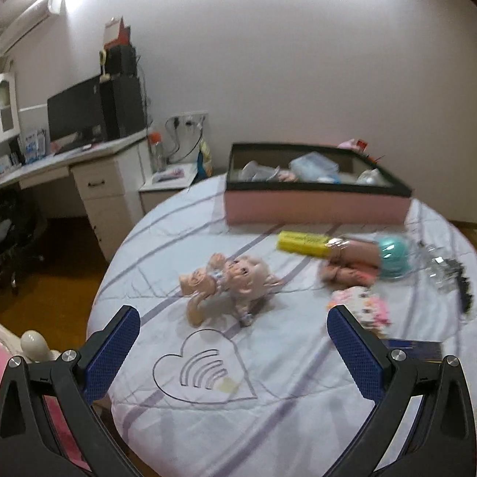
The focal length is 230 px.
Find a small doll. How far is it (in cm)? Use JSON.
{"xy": [246, 277], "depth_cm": 17.6}
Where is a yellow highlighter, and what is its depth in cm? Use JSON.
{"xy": [297, 242], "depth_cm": 23.8}
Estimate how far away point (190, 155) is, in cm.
140.5
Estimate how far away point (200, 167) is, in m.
1.269
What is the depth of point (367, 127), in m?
1.200
